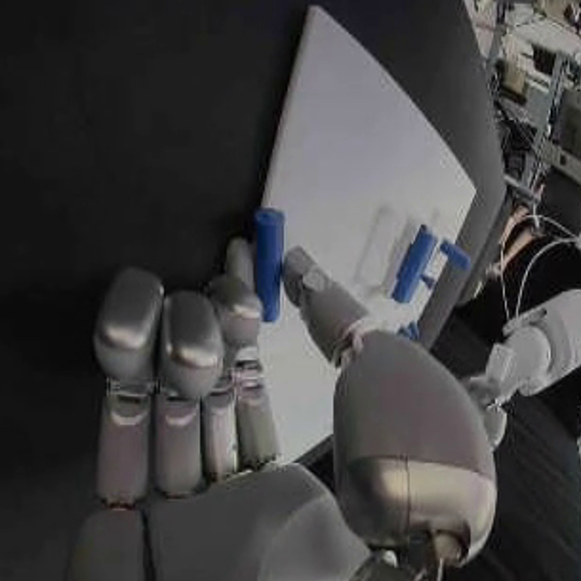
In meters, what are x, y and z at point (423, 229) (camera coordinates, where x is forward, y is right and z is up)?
(0.214, 0.121, 0.046)

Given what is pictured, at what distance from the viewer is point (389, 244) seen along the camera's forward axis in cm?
22.7

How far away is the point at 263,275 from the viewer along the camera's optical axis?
0.432 feet

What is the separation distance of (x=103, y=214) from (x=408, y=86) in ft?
0.648

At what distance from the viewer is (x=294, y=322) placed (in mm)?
190

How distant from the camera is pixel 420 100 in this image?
6.66 inches

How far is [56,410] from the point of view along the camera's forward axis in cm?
10.1

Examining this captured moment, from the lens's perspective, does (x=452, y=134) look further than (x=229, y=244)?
Yes

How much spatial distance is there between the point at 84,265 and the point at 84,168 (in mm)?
34

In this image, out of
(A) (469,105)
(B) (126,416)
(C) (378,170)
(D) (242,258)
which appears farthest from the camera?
(A) (469,105)

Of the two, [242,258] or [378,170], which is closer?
[242,258]

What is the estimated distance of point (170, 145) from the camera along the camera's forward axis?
0.093 m

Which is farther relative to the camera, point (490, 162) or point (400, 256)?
point (490, 162)

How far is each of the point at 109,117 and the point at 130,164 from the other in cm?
1.8

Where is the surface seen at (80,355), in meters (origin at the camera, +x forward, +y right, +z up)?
(0.102, -0.107, -0.024)

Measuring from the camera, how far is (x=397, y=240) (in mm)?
233

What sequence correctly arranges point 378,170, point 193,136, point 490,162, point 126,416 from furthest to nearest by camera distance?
1. point 490,162
2. point 378,170
3. point 193,136
4. point 126,416

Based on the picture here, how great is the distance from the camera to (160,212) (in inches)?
4.04

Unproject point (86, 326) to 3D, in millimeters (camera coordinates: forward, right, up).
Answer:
(99, -98, -12)

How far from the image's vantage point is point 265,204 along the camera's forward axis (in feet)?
0.423

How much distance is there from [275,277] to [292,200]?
0.035 metres

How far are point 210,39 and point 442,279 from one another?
0.492 m

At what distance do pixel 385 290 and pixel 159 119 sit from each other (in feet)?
0.803
